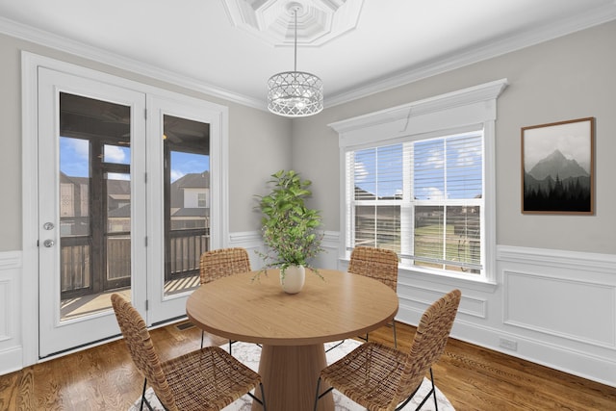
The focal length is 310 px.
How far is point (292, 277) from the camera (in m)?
1.884
